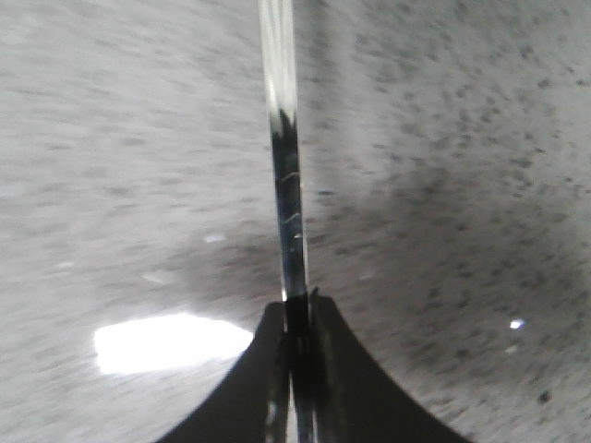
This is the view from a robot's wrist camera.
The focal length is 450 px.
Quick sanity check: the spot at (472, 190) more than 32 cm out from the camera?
No.
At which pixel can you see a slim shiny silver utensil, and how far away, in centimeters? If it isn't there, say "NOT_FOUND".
(284, 157), 9.7 cm
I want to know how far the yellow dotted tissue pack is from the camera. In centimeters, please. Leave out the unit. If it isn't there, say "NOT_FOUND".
NOT_FOUND
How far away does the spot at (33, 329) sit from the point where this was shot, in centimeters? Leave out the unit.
15.5
